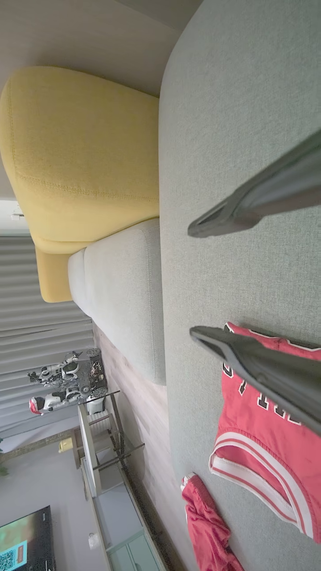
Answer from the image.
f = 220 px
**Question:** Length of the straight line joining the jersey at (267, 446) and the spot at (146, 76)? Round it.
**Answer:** Approx. 80 centimetres

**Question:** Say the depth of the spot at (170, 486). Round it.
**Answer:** Approx. 160 centimetres

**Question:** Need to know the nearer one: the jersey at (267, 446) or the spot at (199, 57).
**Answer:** The jersey at (267, 446)

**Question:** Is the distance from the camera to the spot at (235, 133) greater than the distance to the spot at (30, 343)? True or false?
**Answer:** False

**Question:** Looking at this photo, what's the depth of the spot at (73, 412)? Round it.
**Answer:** Approx. 375 centimetres

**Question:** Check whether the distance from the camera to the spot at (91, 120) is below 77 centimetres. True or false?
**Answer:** True

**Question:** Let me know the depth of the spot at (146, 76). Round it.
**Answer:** Approx. 54 centimetres

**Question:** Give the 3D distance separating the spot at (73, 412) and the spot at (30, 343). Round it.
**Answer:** Approx. 144 centimetres

